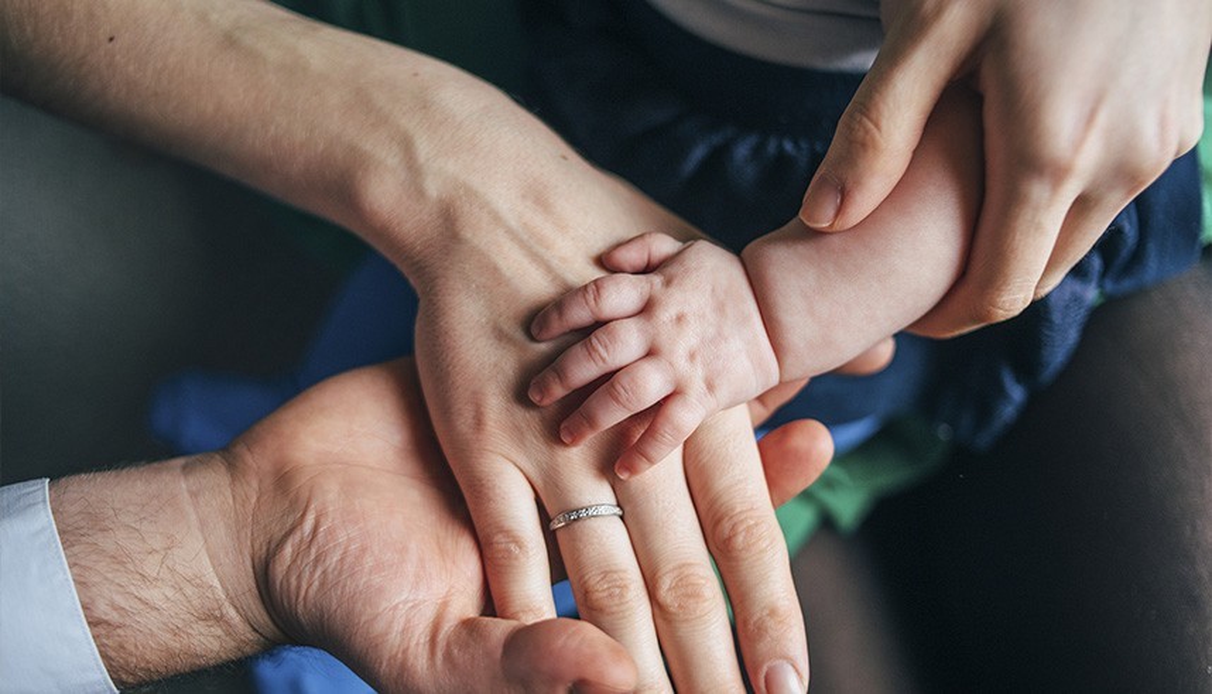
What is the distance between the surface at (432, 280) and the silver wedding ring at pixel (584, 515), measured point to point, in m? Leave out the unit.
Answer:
0.075
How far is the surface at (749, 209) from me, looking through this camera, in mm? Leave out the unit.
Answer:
436
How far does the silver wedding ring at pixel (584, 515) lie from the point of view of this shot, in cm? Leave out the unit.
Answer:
38.8
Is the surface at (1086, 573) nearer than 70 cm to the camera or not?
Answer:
Yep.
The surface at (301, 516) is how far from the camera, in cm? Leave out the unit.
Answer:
37.8
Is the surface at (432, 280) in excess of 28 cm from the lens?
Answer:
Yep.
